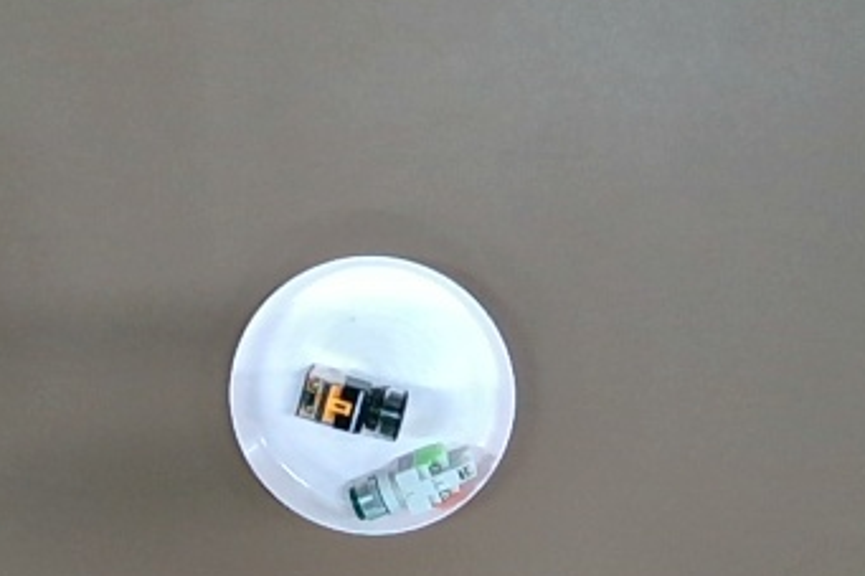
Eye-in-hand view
- What's the camera depth reading for the plate at pixel 386,320, in centimeters? Format: JSON
- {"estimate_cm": 64.0}
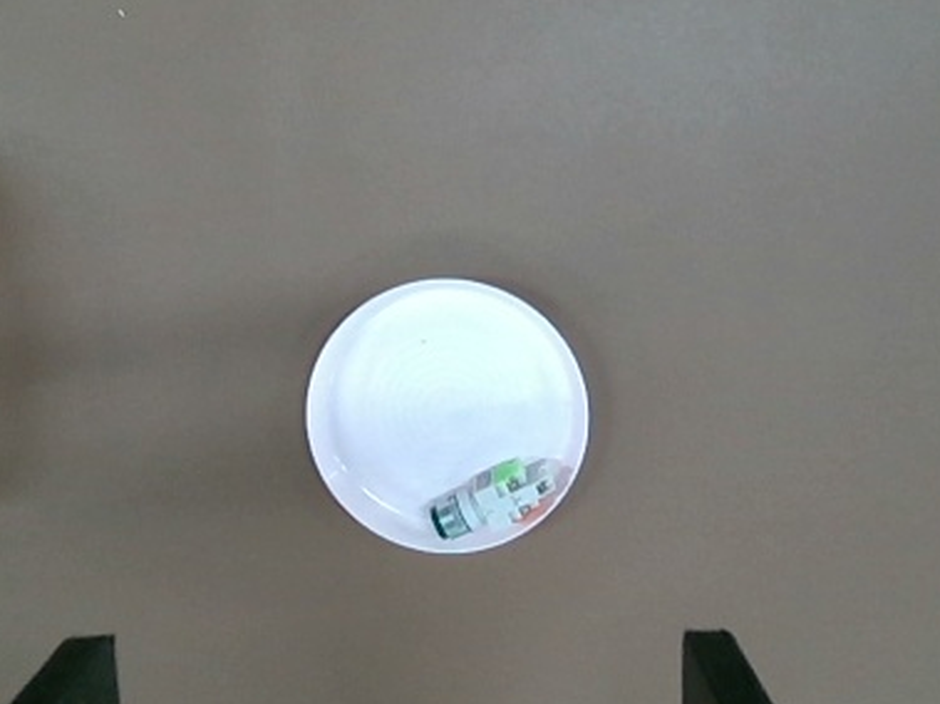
- What's the camera depth reading for the plate, in centimeters? Format: JSON
- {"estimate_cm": 63.7}
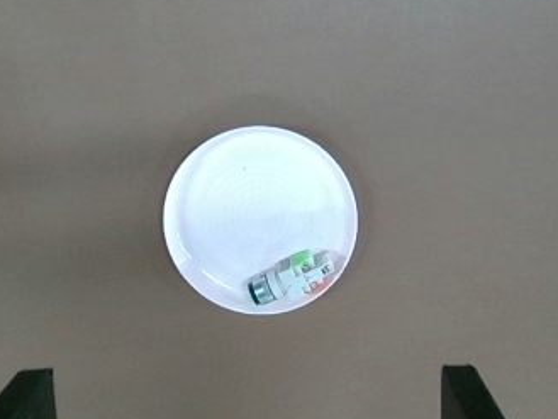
- What's the camera depth reading for the plate, in centimeters? Format: JSON
- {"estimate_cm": 63.4}
